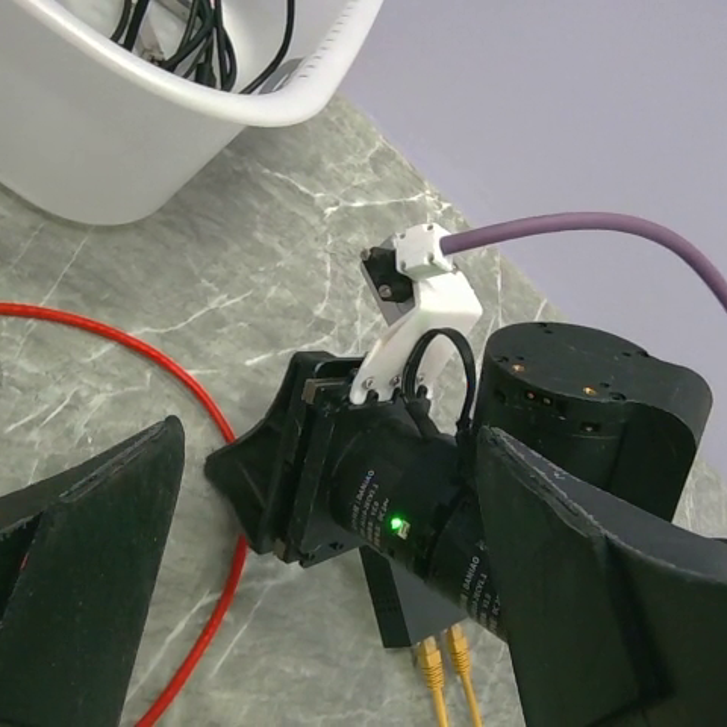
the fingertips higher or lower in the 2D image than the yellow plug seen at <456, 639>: higher
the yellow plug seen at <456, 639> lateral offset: 7 cm to the right
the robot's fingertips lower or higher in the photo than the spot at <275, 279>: lower
